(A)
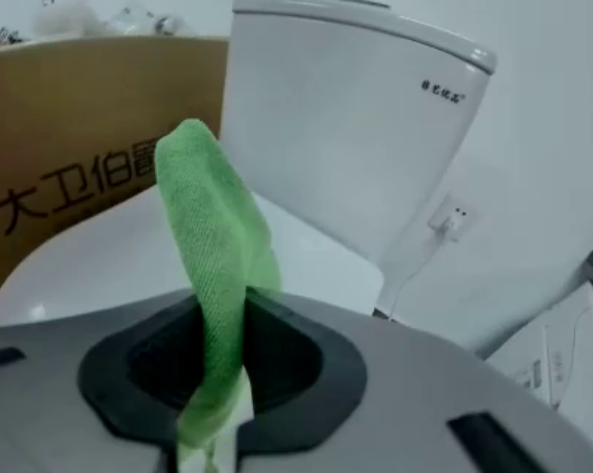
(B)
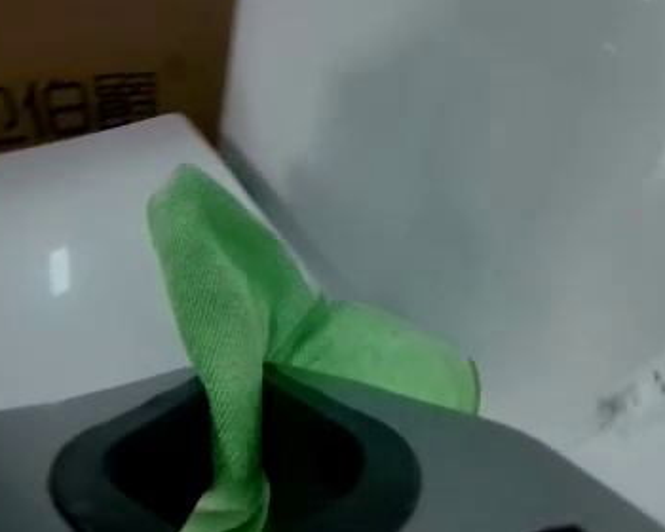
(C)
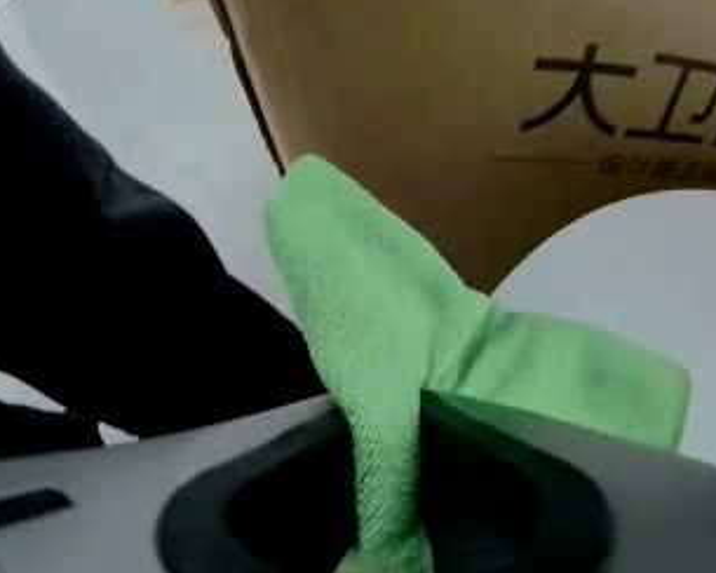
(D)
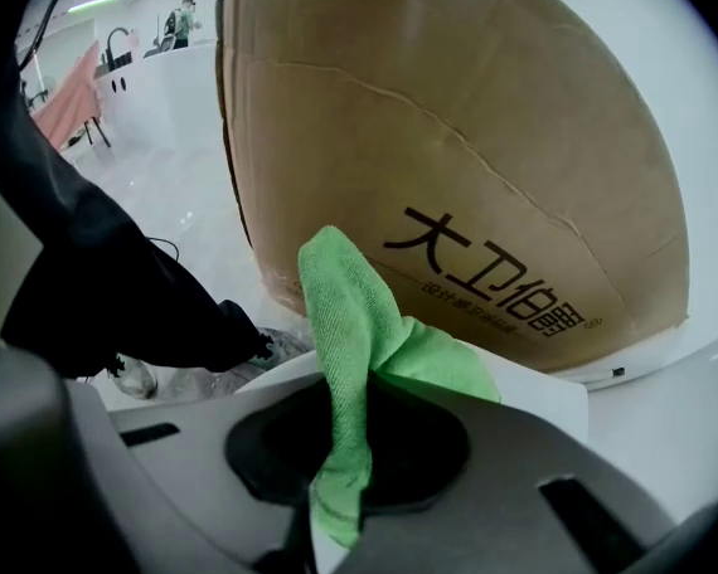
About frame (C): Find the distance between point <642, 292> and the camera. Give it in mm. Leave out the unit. 132
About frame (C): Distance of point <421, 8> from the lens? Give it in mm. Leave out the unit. 172
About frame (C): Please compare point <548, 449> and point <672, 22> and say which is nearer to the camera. point <548, 449>
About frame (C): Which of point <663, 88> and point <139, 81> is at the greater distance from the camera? point <139, 81>
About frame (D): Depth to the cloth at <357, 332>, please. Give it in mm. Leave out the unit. 101
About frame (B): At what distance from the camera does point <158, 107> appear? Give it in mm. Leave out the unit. 279
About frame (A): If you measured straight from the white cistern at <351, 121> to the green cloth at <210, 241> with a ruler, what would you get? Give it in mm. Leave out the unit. 237
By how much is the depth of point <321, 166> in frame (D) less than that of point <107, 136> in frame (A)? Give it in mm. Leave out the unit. 88
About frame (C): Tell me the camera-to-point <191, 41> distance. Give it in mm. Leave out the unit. 1059
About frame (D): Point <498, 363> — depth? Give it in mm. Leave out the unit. 147
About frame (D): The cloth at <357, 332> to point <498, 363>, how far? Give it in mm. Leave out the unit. 145
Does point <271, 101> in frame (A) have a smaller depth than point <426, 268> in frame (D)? no
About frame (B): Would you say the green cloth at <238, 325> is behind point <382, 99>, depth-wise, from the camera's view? no
